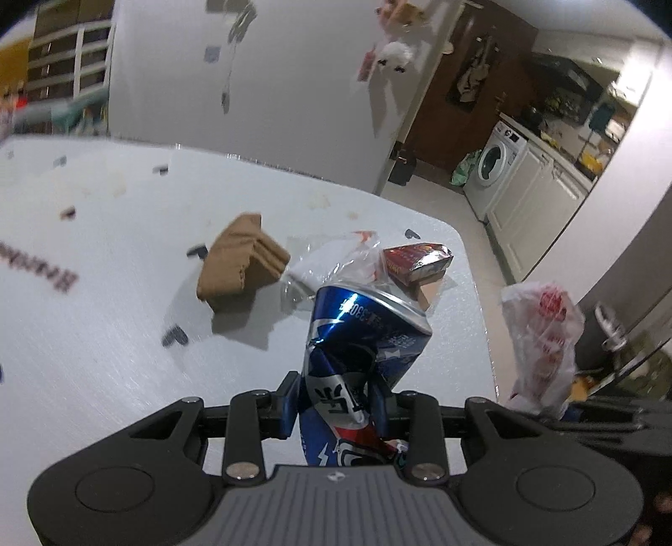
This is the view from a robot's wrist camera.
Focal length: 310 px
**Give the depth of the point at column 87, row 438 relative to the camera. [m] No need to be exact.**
Looks like 0.18 meters.

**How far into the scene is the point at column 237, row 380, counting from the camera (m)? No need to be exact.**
Close to 0.26 meters.

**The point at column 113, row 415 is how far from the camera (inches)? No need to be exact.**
I'd say 8 inches.

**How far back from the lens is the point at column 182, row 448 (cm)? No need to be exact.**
Estimated at 7 centimeters.

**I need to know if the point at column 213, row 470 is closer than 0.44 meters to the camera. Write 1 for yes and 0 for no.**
1

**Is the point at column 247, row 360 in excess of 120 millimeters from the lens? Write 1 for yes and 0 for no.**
1

